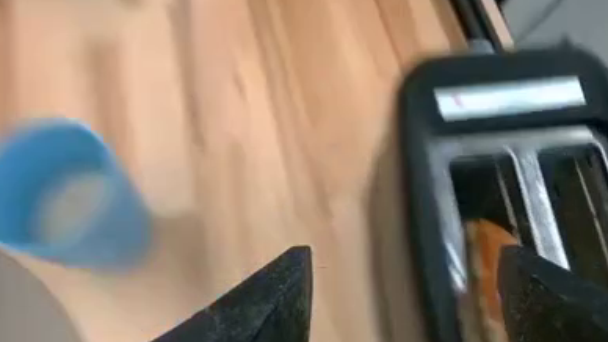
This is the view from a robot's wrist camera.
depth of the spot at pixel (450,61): 10 in.
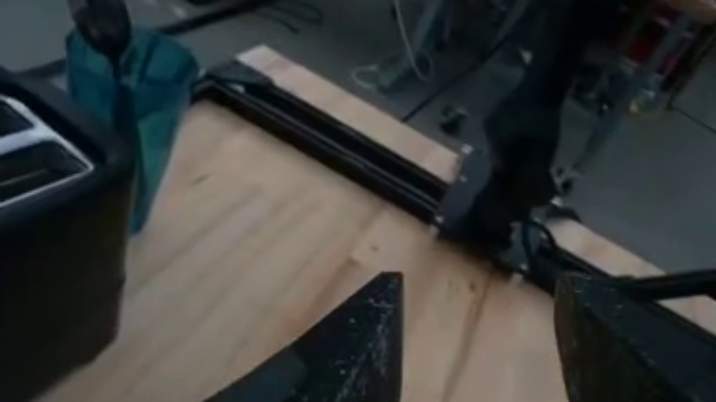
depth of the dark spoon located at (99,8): 18 in.
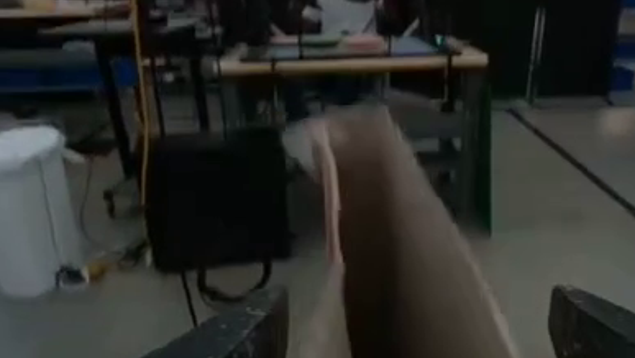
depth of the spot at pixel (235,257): 97 in.
